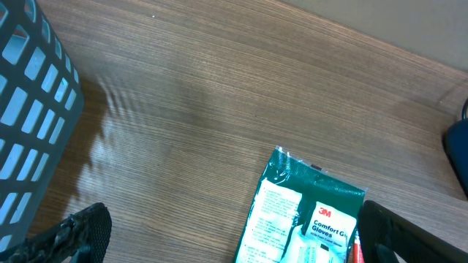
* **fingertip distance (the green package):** 22.1 cm
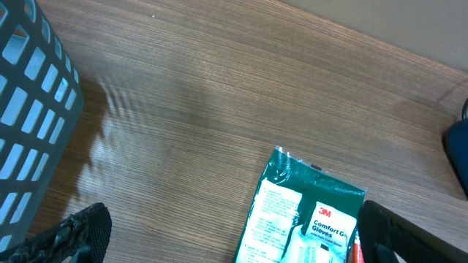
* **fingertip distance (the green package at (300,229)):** 21.8 cm
